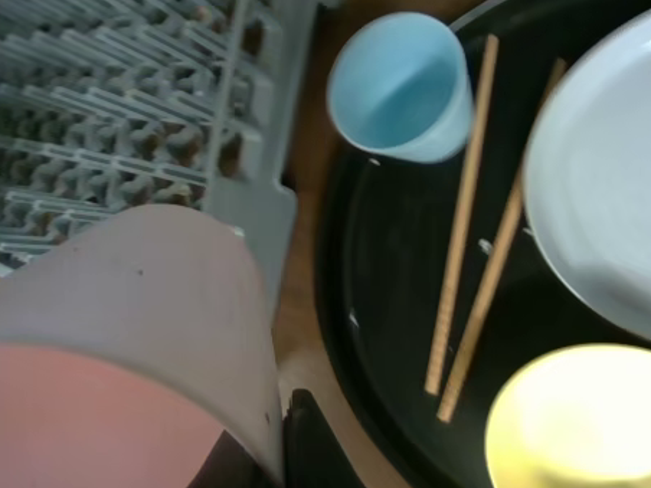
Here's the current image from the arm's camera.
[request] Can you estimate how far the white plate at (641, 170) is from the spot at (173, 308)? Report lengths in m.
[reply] About 0.292 m
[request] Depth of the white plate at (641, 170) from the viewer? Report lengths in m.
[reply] About 0.282 m
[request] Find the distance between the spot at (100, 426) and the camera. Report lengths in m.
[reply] About 0.109 m
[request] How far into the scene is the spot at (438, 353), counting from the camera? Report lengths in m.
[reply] About 0.326 m
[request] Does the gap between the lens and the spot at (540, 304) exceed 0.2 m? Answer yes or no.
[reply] Yes
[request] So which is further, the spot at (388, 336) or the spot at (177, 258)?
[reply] The spot at (388, 336)
